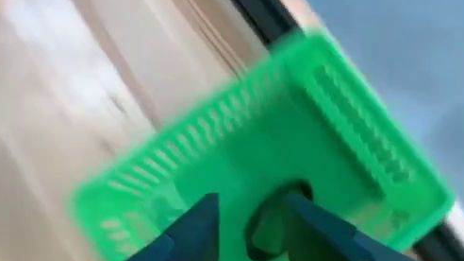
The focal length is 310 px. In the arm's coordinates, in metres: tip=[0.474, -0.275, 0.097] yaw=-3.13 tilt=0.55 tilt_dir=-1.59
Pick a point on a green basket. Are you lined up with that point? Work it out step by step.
Green basket: at (294, 124)
Spot straight below the gripper: (240, 207)
Error right in the picture ≈ 0.036 m
Error up in the picture ≈ 0.055 m
Picture right, in the arm's axes = (cos(yaw), sin(yaw)) = (cos(-3.13), sin(-3.13)) = (-1.000, -0.012)
Picture up, in the arm's axes = (-sin(yaw), cos(yaw)) = (0.012, -1.000)
Move = error right × picture right + error up × picture up = 0.036 × (-1.000, -0.012) + 0.055 × (0.012, -1.000) = (-0.035, -0.055) m
New position = tip + move = (0.474, -0.275) + (-0.035, -0.055) = (0.439, -0.330) m
Length of the move = √((-0.035)² + (-0.055)²) = 0.065 m
Lined up (within 0.02 m)? 0.065 ≥ 0.02, so no
